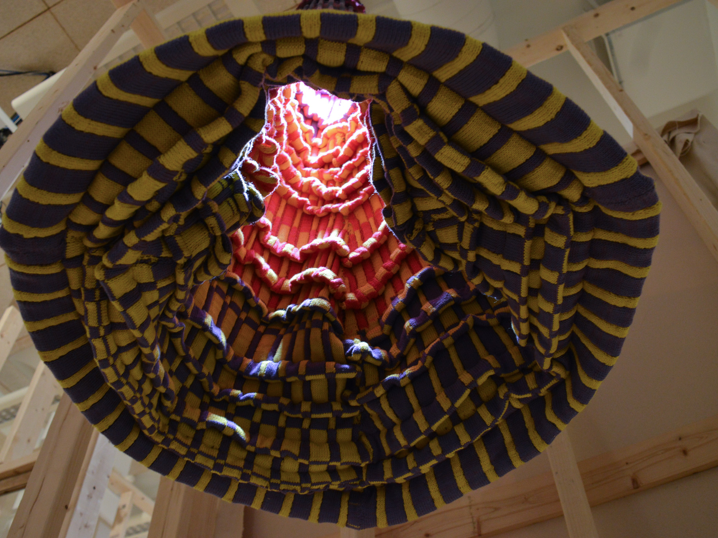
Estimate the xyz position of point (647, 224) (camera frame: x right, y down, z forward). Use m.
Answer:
(0.25, -0.04, 0.45)

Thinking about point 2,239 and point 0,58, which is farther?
point 0,58

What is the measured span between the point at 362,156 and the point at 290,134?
0.14 metres

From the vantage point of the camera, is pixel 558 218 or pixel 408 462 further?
pixel 408 462

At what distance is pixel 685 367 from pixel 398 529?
0.59 m

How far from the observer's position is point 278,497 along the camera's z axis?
668mm

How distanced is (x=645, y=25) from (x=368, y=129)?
5.98ft

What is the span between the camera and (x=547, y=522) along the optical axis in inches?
34.0

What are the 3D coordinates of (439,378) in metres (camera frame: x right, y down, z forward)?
(0.10, 0.14, 0.66)

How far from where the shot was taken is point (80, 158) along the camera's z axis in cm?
42

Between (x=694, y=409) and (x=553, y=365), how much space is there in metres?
0.45

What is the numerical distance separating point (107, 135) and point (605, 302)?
48cm

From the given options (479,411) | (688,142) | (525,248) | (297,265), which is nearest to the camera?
(525,248)

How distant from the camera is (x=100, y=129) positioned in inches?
16.3

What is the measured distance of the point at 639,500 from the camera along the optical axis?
82cm

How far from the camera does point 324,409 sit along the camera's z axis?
69 centimetres

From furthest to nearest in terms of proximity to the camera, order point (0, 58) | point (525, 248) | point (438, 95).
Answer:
1. point (0, 58)
2. point (525, 248)
3. point (438, 95)

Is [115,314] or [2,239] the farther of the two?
[115,314]

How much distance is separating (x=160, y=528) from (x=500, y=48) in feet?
5.58

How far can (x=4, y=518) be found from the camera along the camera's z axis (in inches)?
112

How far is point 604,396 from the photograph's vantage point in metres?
0.93

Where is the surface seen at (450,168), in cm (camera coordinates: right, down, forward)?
(8, -9, 45)

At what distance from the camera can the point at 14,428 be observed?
5.37ft
